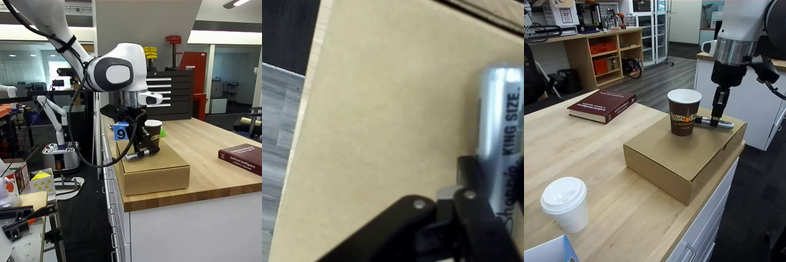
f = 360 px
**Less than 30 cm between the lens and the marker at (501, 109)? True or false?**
true

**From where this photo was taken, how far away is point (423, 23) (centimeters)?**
The depth is 16 cm.

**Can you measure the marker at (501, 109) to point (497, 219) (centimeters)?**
About 6 cm apart.

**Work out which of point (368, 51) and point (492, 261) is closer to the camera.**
I'd say point (492, 261).

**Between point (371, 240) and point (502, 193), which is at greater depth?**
Point (502, 193) is further away.

